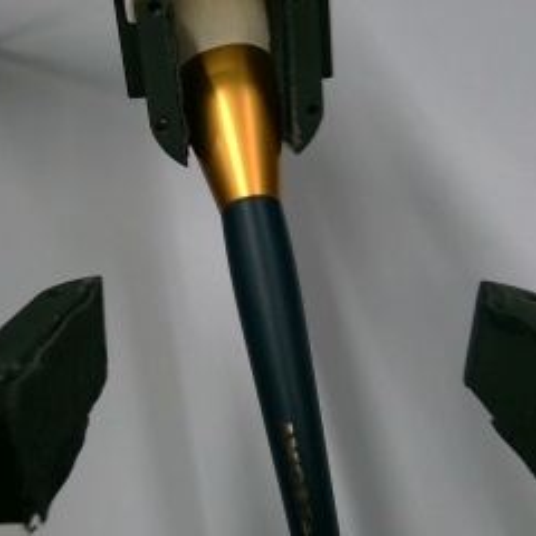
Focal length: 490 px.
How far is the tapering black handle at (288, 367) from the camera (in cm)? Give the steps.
Actual size ≈ 1.3 cm
Edges: (254, 373), (311, 363)
Size in the image = sqrt((311 - 254)^2 + (373 - 363)^2) = 58 px
Distance from the camera = focal length * actual size / size in the image = 490 * 1.3 / 58 = 11.0 cm
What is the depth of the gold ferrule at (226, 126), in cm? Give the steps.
Actual size ≈ 2.2 cm
Edges: (190, 132), (274, 120)
Size in the image = sqrt((274 - 190)^2 + (132 - 120)^2) = 85 px
Distance from the camera = focal length * actual size / size in the image = 490 * 2.2 / 85 = 12.7 cm
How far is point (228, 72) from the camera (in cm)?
12.7
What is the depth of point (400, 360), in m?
0.203
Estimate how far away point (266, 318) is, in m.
0.110
